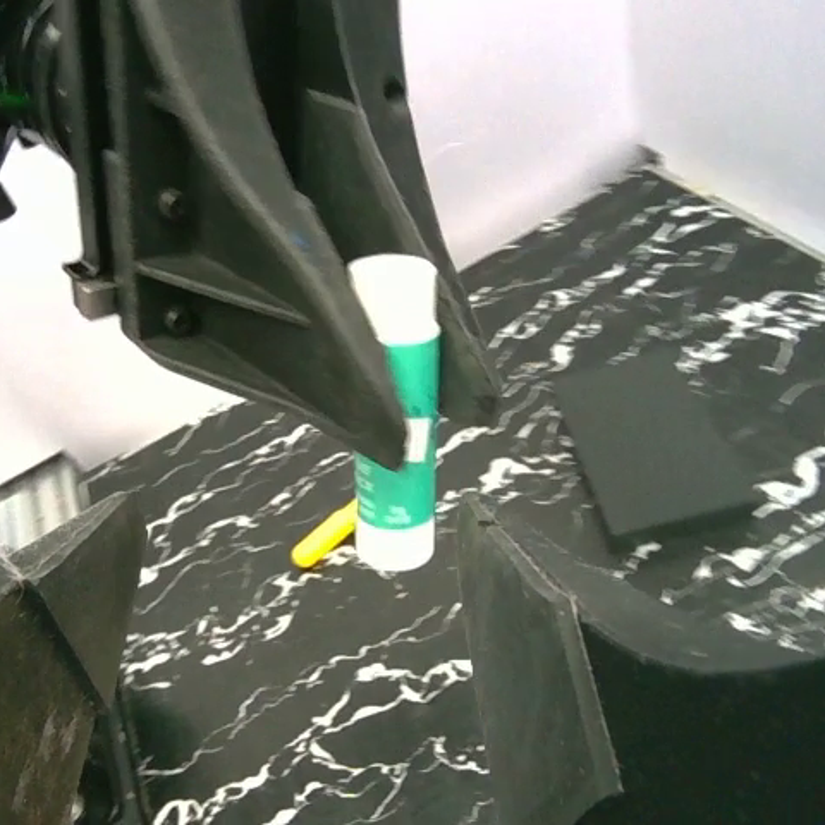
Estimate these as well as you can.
Q: How far is the fingertip position from the green glue stick at <399, 490>, in mm? Format: JSON
A: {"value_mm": 33}
